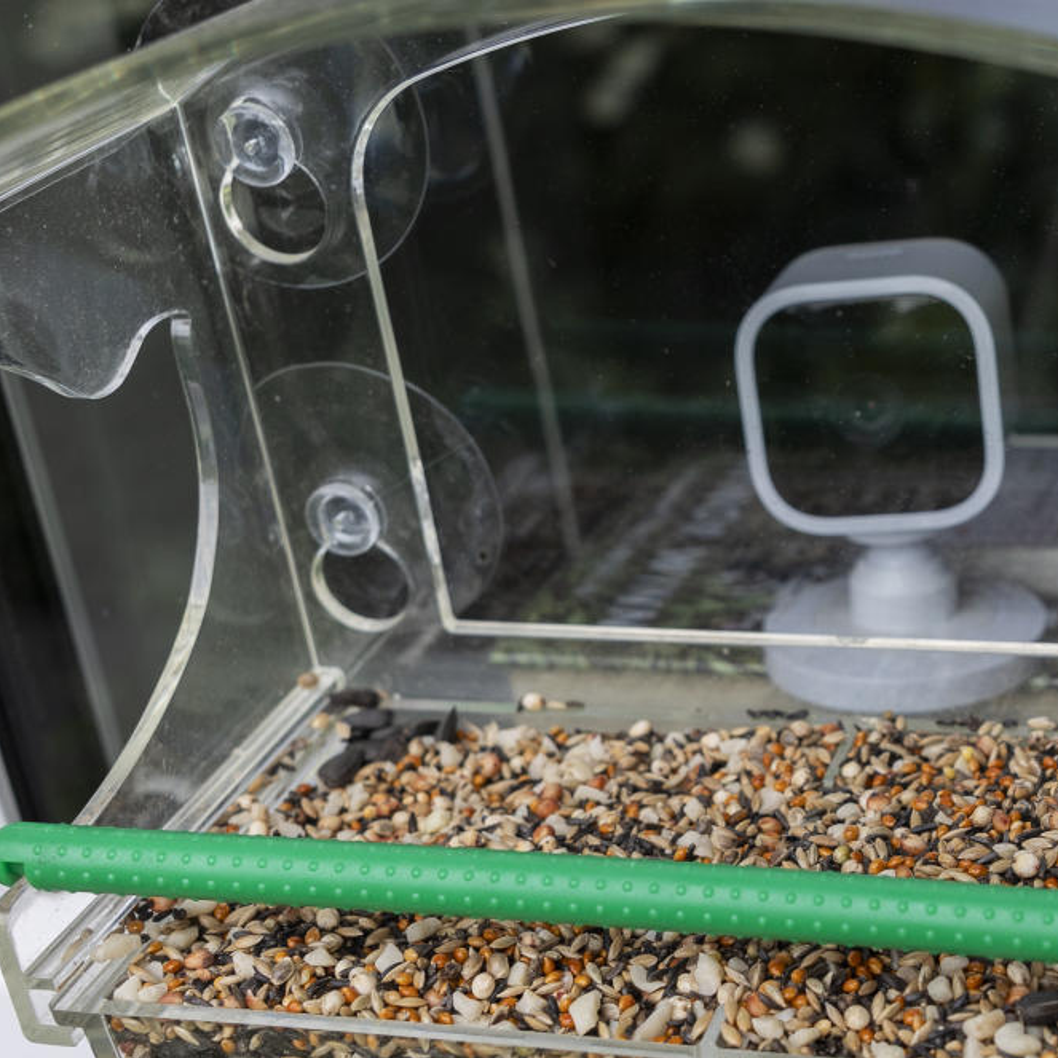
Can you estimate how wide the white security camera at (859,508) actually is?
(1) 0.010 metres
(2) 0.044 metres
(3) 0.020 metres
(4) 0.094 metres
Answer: (2)
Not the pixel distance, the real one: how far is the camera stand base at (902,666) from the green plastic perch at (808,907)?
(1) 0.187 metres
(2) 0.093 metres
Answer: (2)
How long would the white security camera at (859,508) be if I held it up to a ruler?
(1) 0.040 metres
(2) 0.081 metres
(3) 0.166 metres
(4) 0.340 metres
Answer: (2)
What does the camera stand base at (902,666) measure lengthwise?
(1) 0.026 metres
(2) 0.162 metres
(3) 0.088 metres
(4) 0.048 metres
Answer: (4)
